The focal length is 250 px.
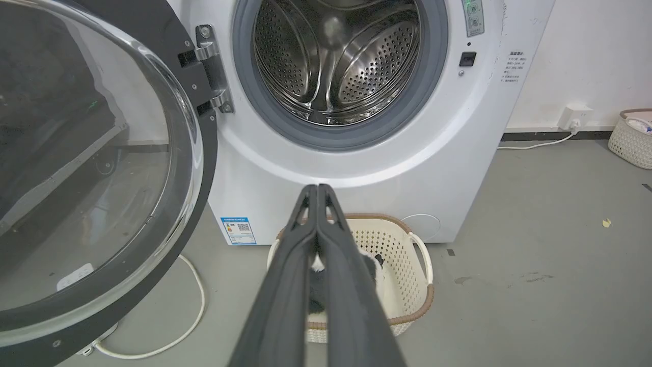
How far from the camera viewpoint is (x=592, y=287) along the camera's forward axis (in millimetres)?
558

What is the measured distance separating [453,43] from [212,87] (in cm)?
39.2

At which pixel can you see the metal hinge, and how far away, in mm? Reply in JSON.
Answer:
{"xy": [214, 76], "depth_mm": 407}

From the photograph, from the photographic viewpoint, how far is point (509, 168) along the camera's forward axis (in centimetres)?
91.6

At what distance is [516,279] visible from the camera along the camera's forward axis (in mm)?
591

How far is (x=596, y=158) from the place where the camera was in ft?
3.045

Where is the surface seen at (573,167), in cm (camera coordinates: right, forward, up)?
(94.5, 89.7, 4.0)

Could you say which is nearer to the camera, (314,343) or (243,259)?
(314,343)

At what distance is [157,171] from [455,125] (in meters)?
0.487

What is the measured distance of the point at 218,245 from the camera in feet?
2.357

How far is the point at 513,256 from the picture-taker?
0.641m

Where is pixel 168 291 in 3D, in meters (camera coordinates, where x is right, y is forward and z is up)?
(-0.391, 0.617, -0.285)

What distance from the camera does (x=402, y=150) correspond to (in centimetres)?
49.1

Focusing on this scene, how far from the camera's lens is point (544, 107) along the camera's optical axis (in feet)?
3.142

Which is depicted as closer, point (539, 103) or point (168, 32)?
point (168, 32)

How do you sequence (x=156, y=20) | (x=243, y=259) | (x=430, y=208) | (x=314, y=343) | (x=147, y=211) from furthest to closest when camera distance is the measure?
(x=243, y=259) → (x=430, y=208) → (x=314, y=343) → (x=147, y=211) → (x=156, y=20)

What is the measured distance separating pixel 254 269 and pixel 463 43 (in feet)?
2.159

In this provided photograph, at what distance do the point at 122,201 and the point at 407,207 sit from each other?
20.44 inches
